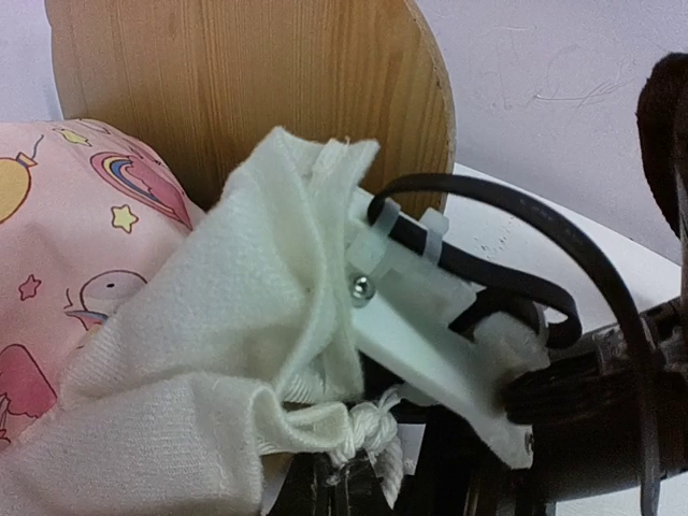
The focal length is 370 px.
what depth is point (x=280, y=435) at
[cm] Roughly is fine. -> Around 7 cm.
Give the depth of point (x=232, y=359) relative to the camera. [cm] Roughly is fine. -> 8 cm from the camera.
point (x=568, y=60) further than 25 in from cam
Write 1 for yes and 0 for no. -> 0
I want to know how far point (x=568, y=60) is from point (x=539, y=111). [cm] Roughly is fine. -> About 8 cm.
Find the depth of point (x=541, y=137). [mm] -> I'd estimate 400 mm.
